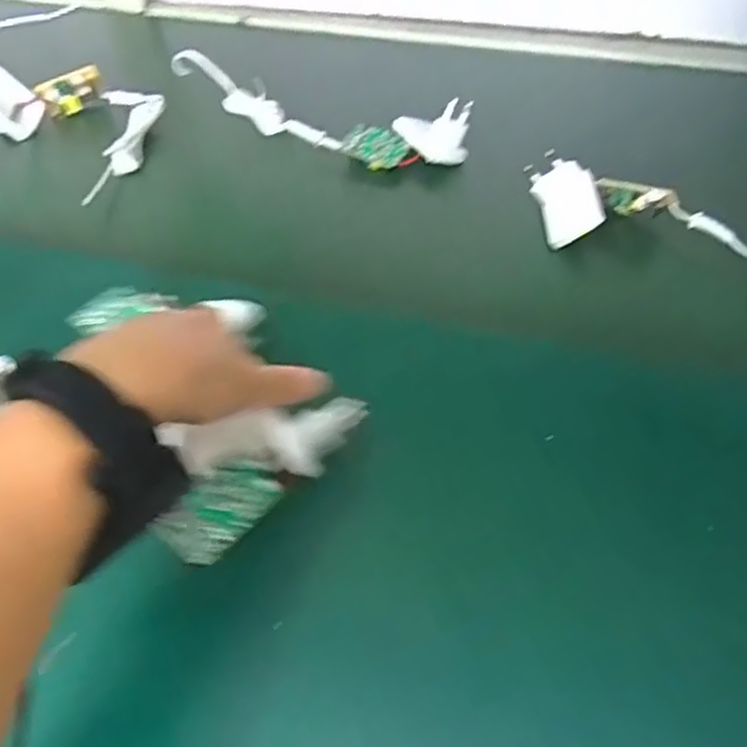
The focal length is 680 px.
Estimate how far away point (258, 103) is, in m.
0.604
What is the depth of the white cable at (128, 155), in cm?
60.2
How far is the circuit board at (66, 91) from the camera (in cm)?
63.5
